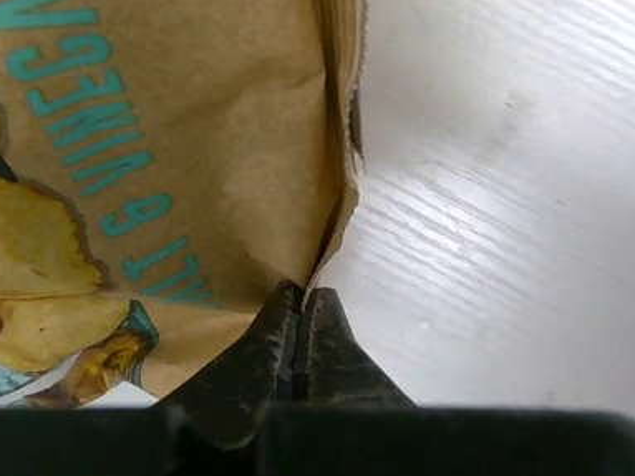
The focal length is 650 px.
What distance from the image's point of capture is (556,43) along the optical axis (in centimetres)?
16.0

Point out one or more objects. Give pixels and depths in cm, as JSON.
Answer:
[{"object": "chip bag", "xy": [131, 73], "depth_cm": 15.5}]

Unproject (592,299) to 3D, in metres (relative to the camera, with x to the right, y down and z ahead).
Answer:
(0.082, 0.018, 0.192)

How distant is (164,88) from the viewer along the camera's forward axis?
0.156 m

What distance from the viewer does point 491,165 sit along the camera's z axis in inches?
6.96

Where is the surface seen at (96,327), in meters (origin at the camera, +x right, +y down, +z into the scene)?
(-0.061, 0.025, 0.183)

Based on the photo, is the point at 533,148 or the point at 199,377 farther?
the point at 533,148

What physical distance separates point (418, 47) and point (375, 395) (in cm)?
10.7

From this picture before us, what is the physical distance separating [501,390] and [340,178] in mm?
97

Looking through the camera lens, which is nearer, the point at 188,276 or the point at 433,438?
the point at 433,438

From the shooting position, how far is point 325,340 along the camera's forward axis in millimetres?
107

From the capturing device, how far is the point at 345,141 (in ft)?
0.521

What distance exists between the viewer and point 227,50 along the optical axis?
0.506 feet

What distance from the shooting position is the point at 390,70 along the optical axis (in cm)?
16.8

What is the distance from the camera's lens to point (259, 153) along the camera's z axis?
157mm

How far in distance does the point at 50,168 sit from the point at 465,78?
0.107 m

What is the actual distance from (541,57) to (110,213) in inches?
4.58

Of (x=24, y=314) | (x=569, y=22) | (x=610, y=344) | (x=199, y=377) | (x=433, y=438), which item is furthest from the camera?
(x=610, y=344)
